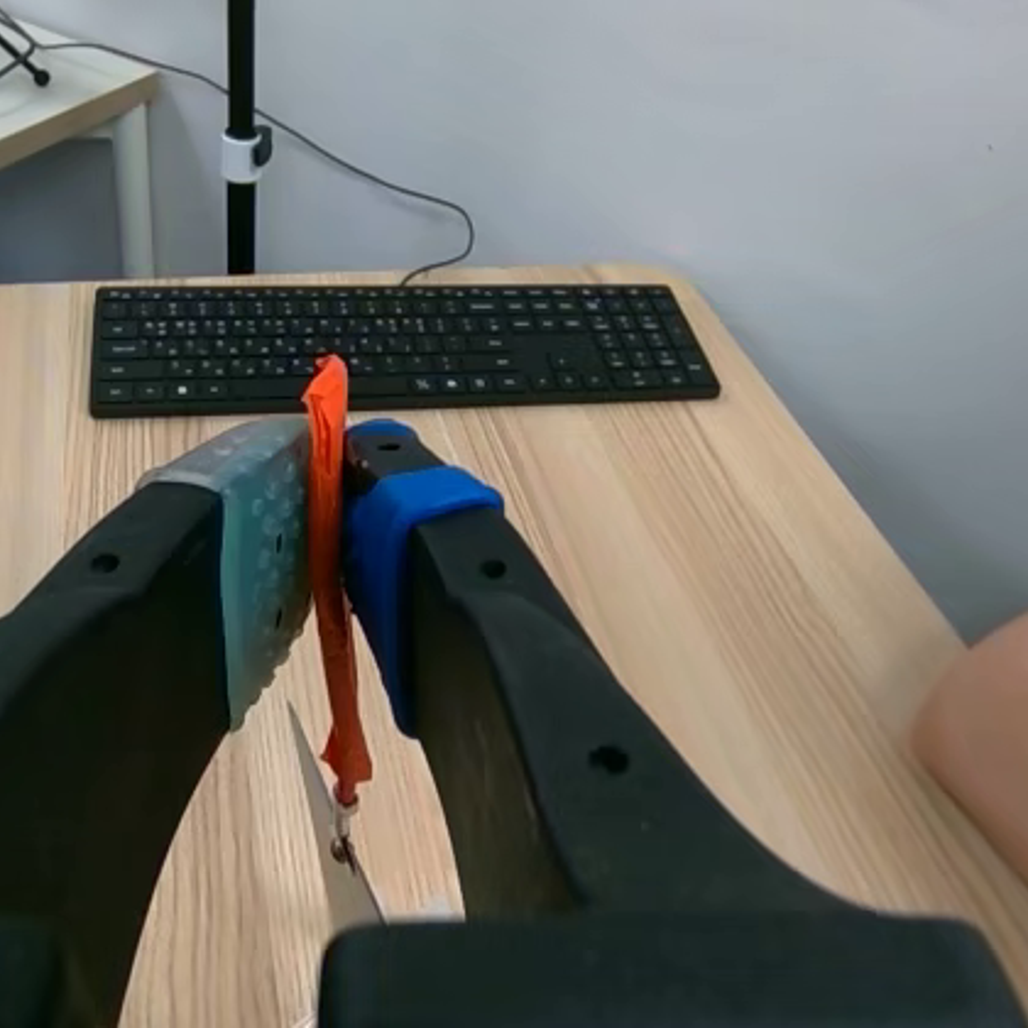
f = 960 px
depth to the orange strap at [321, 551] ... 12.4 centimeters
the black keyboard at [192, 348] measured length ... 41.1 centimeters
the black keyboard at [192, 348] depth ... 61.0 centimeters
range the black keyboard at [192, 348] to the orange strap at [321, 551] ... 50.8 centimeters
